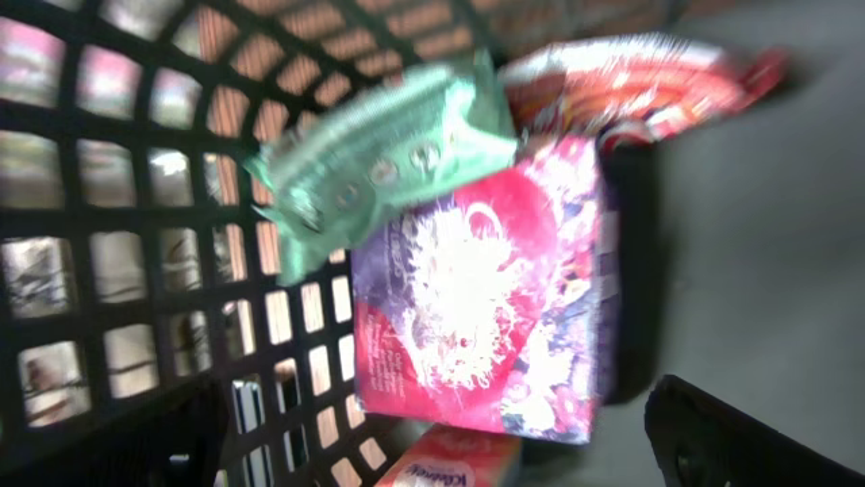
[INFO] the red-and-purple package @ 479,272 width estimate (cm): 11.6
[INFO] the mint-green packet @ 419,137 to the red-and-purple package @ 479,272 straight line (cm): 6.3
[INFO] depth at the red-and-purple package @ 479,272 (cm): 19.1
